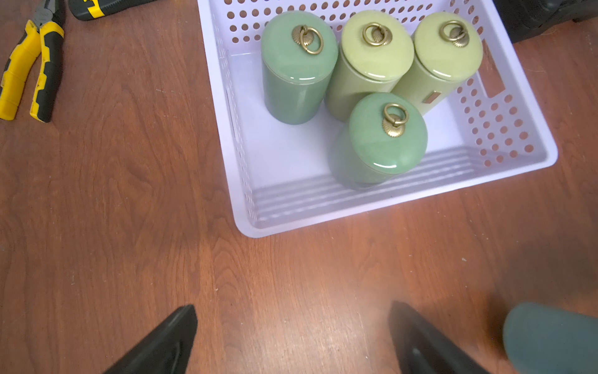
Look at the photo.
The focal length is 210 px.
is the point at (434, 167) further away than 16 cm from cam
Write 1 for yes and 0 for no. Answer: 1
Give me the depth of the point at (492, 254). Answer: I'd say 27.9 cm.
I want to know how far the point at (492, 254) is from the point at (449, 71). Answer: About 23.0 cm apart.
I want to know how far the point at (316, 200) is from the camera. Answer: Depth: 27.1 cm.
Please determine how far apart the point at (317, 266) and the point at (434, 167) are. Answer: That's roughly 21.0 cm.
Estimate how far from the lens the point at (449, 71) is. Answer: About 22.2 cm from the camera.
depth from camera for the point at (317, 266) Answer: Looks like 25.6 cm.
How far does the camera sit from the point at (172, 250)? Answer: About 24.4 cm.
